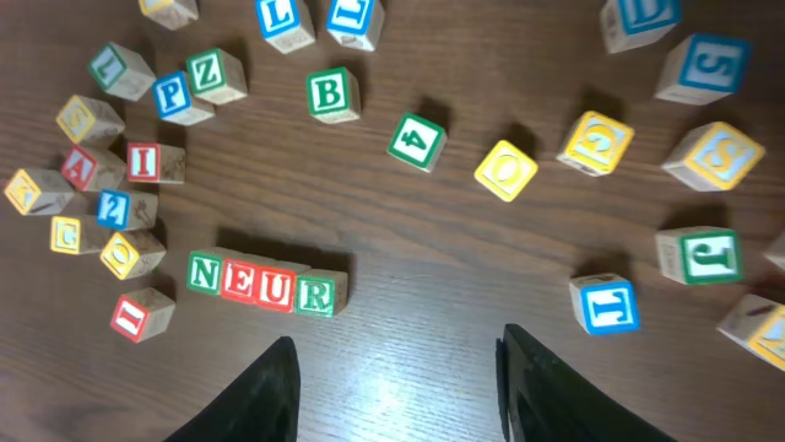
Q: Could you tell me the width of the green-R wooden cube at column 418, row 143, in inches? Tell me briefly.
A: My estimate is 1.3 in.
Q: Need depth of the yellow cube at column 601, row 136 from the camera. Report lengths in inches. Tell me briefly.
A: About 9.5 in from the camera.
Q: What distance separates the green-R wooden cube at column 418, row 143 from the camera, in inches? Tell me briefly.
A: Its depth is about 10.5 in.
